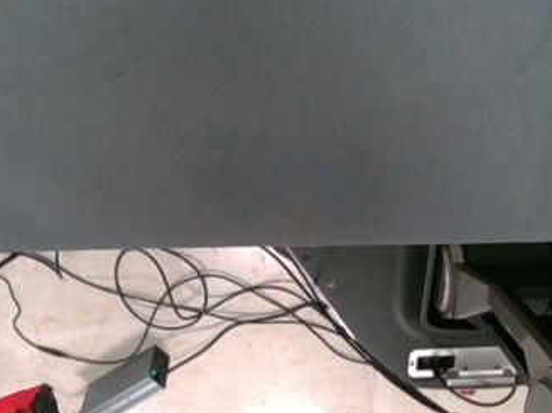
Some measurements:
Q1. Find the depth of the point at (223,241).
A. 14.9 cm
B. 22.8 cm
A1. B

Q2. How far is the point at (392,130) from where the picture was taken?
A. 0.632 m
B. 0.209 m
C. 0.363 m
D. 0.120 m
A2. B

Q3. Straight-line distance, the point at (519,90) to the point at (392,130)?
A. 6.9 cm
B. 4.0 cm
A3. B

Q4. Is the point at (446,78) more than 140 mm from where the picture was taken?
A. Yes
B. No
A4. A

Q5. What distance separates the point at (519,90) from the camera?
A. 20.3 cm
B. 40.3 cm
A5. A

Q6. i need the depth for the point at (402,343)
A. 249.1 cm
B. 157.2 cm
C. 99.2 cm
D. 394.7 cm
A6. C

